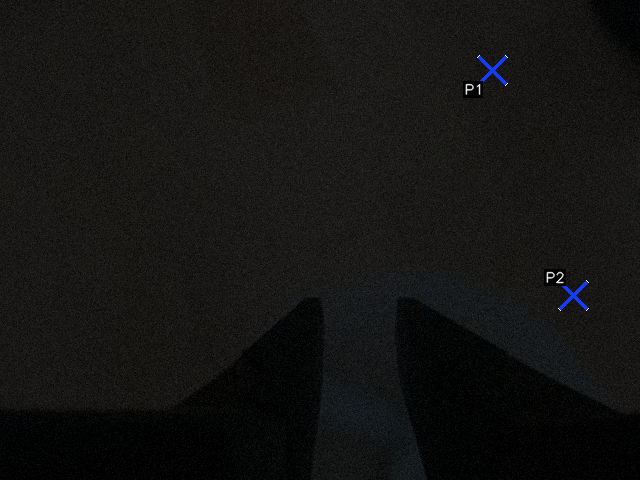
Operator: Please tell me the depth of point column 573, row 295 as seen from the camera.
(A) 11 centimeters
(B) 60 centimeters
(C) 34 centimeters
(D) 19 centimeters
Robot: (D)
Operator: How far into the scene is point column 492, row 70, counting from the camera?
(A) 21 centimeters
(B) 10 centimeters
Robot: (A)
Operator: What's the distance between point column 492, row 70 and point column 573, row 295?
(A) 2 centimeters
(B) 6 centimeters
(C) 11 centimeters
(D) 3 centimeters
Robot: (C)
